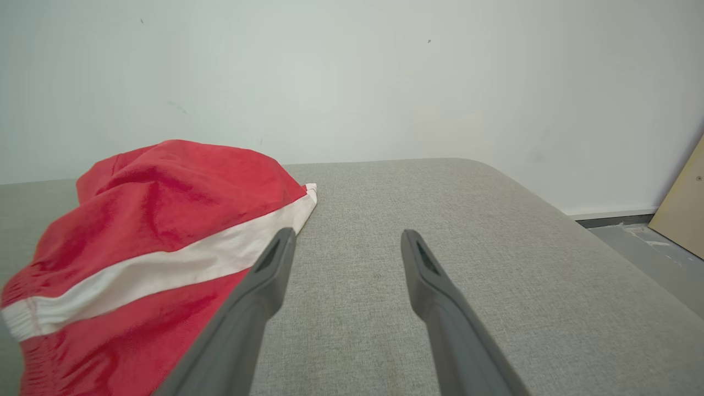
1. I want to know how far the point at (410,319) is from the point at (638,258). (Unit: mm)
about 1051 mm
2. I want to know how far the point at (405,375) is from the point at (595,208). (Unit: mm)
about 1041 mm
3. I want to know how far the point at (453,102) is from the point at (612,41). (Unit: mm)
about 400 mm
